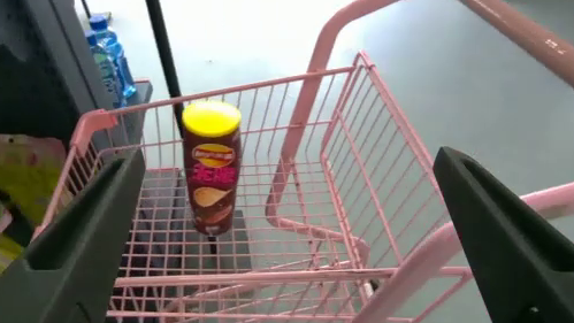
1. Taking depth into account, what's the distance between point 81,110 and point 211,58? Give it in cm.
I'd say 154.6 cm.
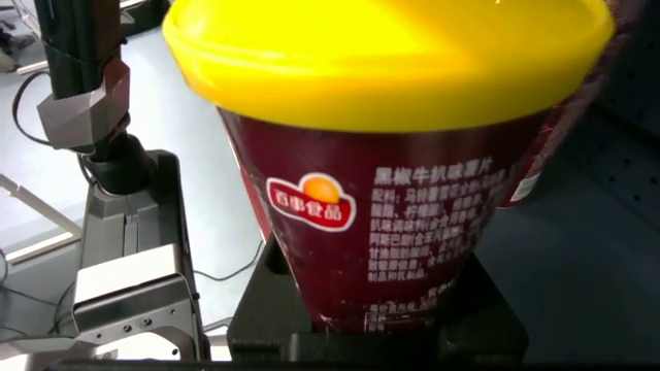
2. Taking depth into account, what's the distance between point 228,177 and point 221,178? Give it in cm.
I'd say 3.4 cm.
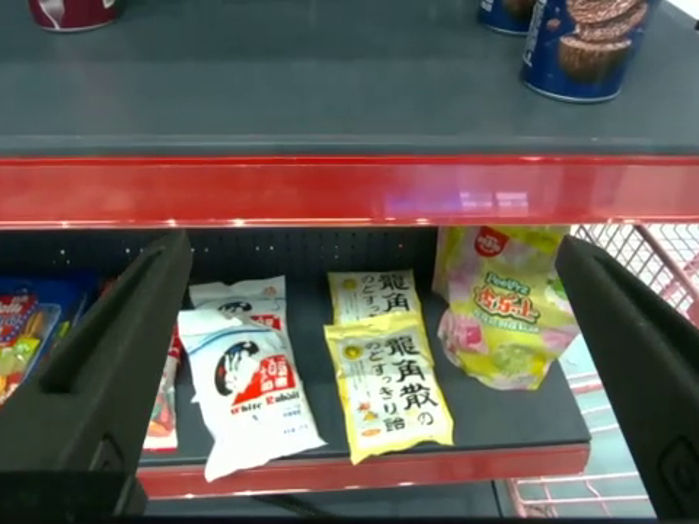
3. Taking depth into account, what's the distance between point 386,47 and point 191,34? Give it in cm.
I'd say 15.0 cm.
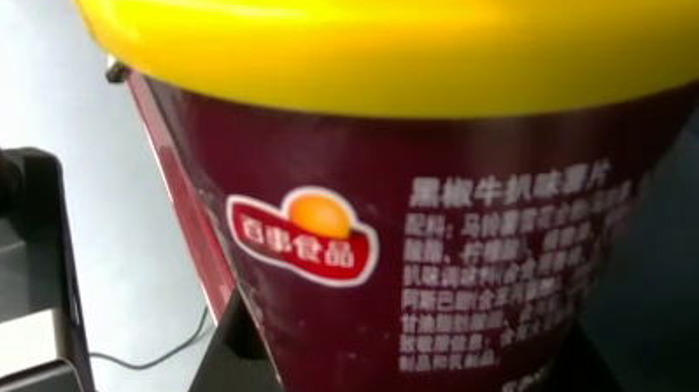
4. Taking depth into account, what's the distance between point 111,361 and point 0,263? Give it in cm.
I'd say 80.2 cm.
